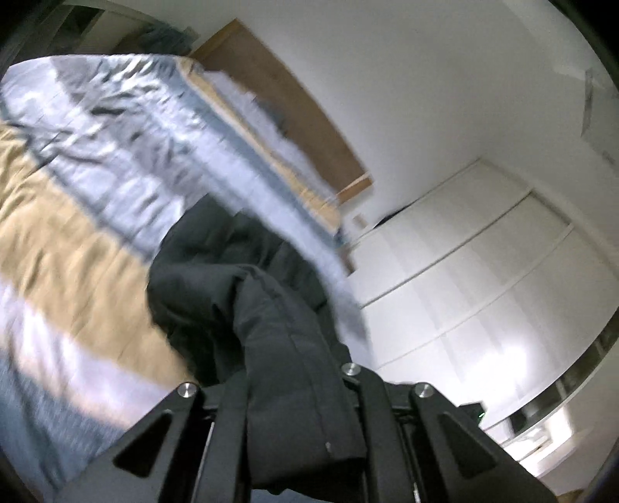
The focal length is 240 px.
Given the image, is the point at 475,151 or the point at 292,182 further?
the point at 475,151

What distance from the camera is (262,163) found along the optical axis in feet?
4.037

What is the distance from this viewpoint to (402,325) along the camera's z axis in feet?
5.233

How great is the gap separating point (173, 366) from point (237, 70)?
6.384 feet

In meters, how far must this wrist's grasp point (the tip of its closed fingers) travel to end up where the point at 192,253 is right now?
0.263

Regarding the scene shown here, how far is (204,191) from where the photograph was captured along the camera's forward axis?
594mm

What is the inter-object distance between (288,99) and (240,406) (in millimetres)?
1973

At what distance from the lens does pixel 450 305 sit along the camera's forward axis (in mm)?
1429

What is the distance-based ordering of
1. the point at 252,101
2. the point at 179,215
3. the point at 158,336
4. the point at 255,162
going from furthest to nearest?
the point at 252,101
the point at 255,162
the point at 179,215
the point at 158,336

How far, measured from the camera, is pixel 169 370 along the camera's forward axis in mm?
250

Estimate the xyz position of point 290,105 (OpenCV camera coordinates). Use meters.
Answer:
(-0.127, -1.218, 1.571)

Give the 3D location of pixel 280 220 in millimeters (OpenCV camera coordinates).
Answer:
(-109, -167, 976)

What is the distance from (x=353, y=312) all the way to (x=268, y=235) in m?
0.746

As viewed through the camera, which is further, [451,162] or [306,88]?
[451,162]

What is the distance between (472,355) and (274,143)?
1903 millimetres

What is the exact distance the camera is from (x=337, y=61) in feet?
4.520

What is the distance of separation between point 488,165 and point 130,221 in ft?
9.387

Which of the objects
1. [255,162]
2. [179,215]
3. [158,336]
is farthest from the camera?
[255,162]

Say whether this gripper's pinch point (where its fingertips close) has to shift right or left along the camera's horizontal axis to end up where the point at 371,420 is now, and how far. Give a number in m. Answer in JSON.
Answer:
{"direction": "right", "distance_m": 0.020}

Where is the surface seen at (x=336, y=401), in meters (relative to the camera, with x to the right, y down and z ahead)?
(0.010, 0.047, 0.070)

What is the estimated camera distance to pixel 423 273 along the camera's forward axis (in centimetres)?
173.1

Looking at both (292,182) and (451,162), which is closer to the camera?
(292,182)

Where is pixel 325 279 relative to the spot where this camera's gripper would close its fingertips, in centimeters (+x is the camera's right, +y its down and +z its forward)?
(8.6, 4.7, 92.2)

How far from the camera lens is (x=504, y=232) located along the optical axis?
1.390 meters

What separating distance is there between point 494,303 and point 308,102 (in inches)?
78.61

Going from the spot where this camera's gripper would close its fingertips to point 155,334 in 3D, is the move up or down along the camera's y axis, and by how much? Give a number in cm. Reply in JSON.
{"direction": "down", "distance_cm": 6.5}

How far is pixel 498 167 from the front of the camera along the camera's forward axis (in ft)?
5.680
